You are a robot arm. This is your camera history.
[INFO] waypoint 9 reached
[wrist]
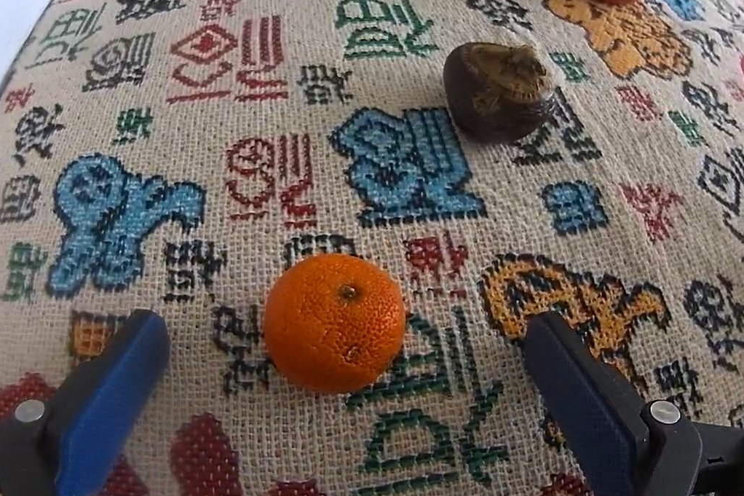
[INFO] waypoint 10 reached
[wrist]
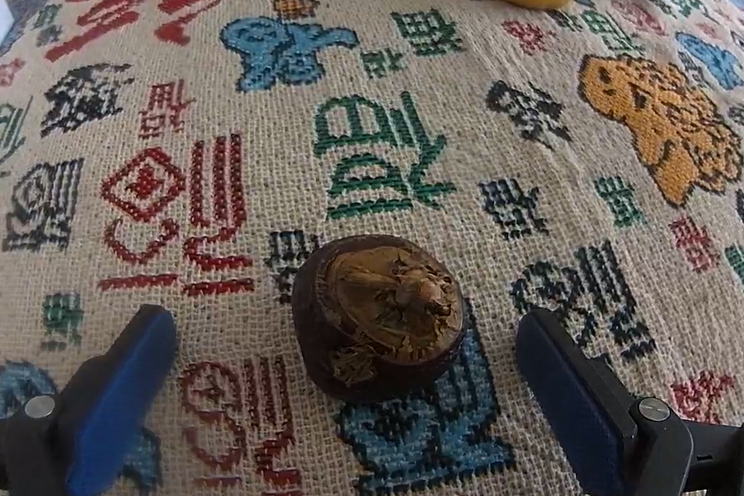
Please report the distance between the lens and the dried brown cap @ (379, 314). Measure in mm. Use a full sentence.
Along the camera's viewing axis, the dried brown cap @ (379, 314) is 92mm out.
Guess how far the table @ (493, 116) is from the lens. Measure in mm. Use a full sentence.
As far as I can tell, the table @ (493, 116) is 162mm from the camera.
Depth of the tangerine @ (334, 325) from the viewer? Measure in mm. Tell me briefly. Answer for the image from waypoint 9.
The distance from the camera to the tangerine @ (334, 325) is 90mm.
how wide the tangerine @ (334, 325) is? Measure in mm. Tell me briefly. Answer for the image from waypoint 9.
The true width of the tangerine @ (334, 325) is 32mm.
